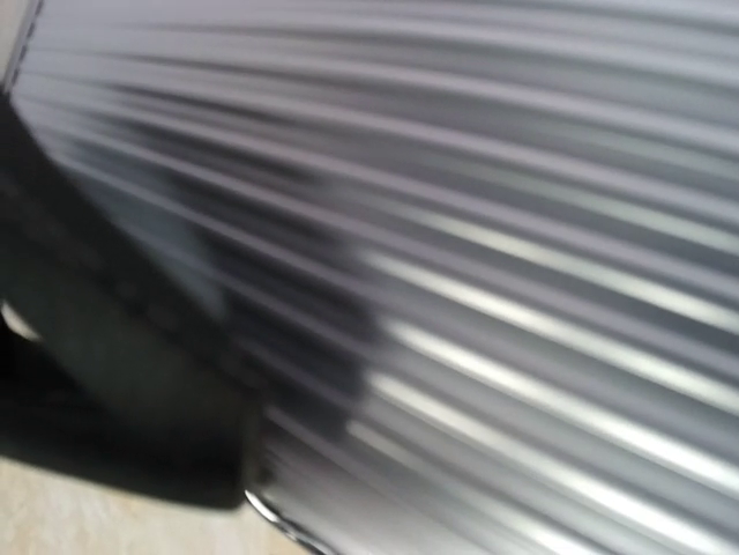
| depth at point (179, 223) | 2.6 in |
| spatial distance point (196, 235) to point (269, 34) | 0.9 in |
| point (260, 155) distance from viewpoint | 2.4 in |
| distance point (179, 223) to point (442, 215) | 1.3 in |
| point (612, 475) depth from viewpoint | 1.5 in |
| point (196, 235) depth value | 2.5 in |
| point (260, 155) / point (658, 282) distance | 1.6 in |
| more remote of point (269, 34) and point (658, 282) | point (269, 34) |
